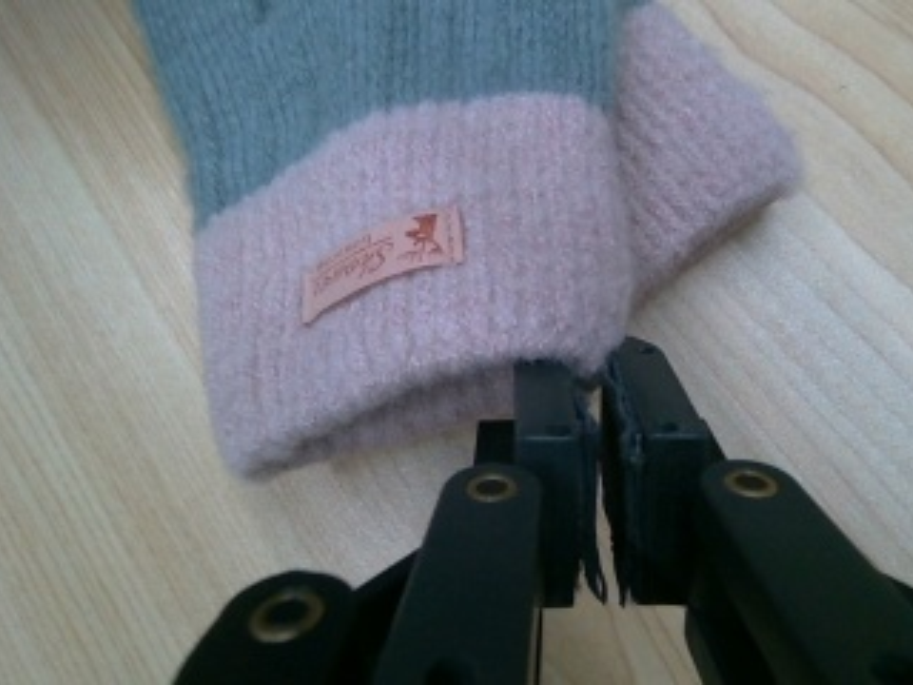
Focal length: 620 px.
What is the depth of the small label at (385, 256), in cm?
11.8
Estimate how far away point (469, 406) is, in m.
0.100
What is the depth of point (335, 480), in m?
0.130
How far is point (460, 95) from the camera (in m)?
0.123
